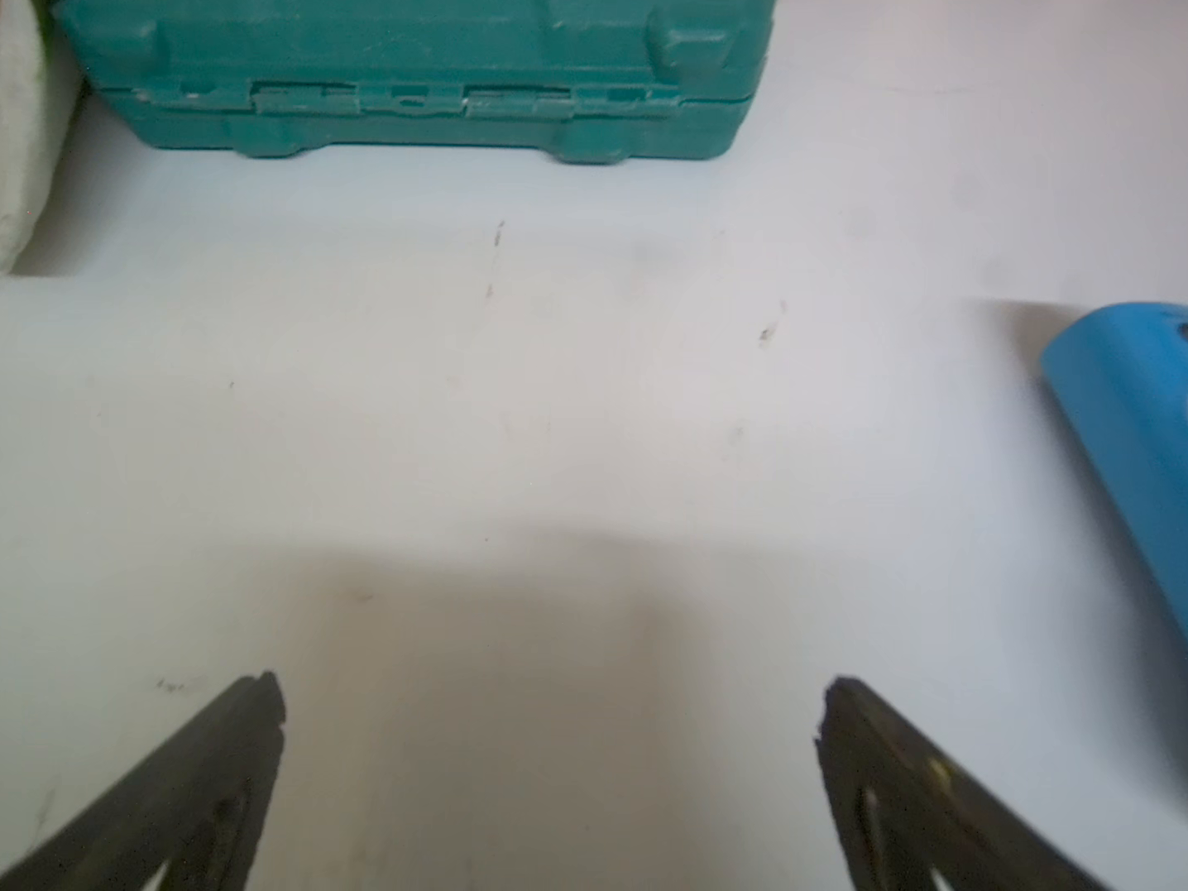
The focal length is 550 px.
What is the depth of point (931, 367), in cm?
17.1
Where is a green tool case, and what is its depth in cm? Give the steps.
Position in the image: (576, 40)
Edges: (83, 66), (770, 34)
Apparent size = √((770 − 83)² + (66 − 34)²) = 688 px
Actual size ≈ 23.0 cm
Distance = focal length × actual size ÷ apparent size = 550 × 23.0 ÷ 688 = 18.4 cm
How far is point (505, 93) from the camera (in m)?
0.189
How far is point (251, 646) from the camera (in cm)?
13.5
